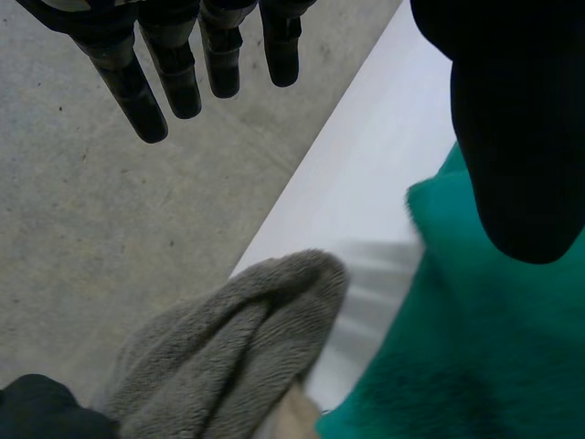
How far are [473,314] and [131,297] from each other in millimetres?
457

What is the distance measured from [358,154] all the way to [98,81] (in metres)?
0.366

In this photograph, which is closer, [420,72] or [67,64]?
[420,72]

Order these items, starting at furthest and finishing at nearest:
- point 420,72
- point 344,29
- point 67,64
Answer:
1. point 344,29
2. point 67,64
3. point 420,72

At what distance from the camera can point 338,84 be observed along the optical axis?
643 mm

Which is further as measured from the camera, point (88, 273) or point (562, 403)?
point (88, 273)

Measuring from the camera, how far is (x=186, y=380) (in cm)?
20.6

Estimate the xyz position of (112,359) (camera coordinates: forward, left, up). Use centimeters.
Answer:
(49.0, 24.9, -18.9)

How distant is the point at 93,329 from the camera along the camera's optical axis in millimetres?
481

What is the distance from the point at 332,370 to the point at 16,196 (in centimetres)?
44.8

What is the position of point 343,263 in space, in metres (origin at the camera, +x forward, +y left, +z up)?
(0.297, -0.041, -0.034)

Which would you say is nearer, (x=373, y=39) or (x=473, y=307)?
(x=473, y=307)

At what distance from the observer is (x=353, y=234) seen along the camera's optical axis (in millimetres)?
311

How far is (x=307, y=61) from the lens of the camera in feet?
2.027

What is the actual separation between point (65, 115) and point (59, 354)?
313mm

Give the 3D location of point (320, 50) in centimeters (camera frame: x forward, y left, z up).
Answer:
(62.8, -4.7, 30.2)

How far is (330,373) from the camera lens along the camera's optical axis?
9.12 inches

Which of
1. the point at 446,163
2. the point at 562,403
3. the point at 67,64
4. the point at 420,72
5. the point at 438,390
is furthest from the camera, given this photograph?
the point at 67,64

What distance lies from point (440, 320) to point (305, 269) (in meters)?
0.104

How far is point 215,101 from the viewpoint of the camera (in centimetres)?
55.1

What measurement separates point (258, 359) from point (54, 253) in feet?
1.221

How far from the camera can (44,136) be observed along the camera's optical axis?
1.504 ft

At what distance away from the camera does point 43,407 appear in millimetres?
217
